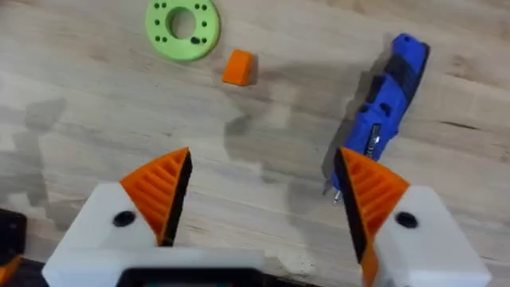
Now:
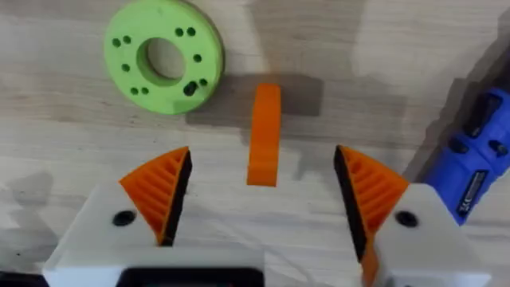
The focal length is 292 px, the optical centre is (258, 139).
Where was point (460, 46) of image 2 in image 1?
[364, 50]
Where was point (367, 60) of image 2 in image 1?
[309, 50]
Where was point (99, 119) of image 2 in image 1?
[122, 62]
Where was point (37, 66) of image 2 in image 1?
[94, 17]
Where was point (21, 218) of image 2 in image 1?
[22, 141]
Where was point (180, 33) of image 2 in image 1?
[197, 7]
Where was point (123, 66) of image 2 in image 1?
[156, 21]
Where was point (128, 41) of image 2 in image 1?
[164, 6]
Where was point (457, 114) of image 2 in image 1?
[365, 97]
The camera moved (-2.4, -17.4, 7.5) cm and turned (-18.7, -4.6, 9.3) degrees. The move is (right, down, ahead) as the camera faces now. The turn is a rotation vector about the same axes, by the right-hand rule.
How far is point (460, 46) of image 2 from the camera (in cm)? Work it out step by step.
In image 1: (364, 50)
Lens distortion: small
Corrected for the turn = (364, 50) rotated by (18.7, 4.6, -9.3) degrees = (387, -100)
Shift in y = -100 - 46 = -146 px
Pixels from centre = -100 - 139 = -239 px
Depth = (focal length * move down - pixels from centre * move ahead) / shift = (292 * (-17.4) - (-239) * 7.5) / (-146) = (-5080.8 - (-1792.5)) / (-146) = -3288.3 / (-146) = 22.5 cm
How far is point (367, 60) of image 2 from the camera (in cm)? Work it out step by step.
In image 1: (309, 50)
Lens distortion: small
Corrected for the turn = (309, 50) rotated by (18.7, 4.6, -9.3) degrees = (318, -84)
Shift in y = -84 - 60 = -144 px
Pixels from centre = -84 - 139 = -223 px
Depth = (focal length * move down - pixels from centre * move ahead) / shift = (292 * (-17.4) - (-223) * 7.5) / (-144) = (-5080.8 - (-1672.5)) / (-144) = -3408.3 / (-144) = 23.7 cm
